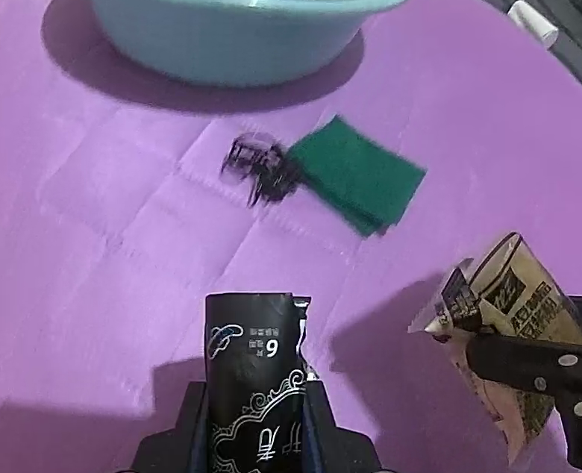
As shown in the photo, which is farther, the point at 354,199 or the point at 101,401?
the point at 354,199

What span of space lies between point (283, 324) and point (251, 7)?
17.9cm

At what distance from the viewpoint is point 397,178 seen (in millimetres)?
289

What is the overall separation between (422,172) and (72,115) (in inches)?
9.25

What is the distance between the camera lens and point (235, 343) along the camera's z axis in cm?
10.5

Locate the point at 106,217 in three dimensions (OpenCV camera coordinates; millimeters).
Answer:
(-102, -12, 240)

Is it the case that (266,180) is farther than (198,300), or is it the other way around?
(266,180)

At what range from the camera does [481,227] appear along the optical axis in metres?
0.300

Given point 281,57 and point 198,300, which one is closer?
point 198,300

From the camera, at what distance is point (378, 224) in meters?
0.273

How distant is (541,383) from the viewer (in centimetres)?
12.8

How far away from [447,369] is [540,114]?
301 mm

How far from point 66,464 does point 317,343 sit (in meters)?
0.137

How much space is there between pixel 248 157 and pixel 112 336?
0.428ft

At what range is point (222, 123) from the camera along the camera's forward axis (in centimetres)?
29.8

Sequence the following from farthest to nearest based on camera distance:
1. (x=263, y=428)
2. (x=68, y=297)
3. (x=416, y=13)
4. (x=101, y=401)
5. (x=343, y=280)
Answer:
(x=416, y=13)
(x=343, y=280)
(x=68, y=297)
(x=101, y=401)
(x=263, y=428)

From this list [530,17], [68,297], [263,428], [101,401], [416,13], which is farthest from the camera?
[530,17]

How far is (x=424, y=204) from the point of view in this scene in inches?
11.77

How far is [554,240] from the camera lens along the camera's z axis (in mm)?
311

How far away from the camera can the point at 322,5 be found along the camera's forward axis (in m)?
0.231

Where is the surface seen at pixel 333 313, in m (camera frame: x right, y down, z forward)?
(0.023, 0.041, 0.242)

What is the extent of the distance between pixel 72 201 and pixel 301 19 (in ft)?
0.538

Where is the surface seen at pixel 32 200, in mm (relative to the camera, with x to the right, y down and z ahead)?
(-147, -24, 233)
